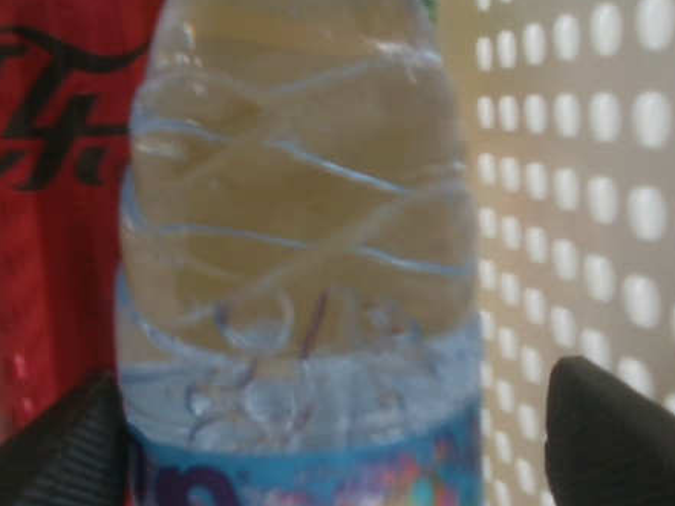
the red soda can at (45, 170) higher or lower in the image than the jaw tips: higher
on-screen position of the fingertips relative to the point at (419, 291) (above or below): below
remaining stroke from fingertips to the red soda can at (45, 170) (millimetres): 32
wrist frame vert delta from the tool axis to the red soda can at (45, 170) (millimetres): 35 up
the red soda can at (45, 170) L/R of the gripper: left
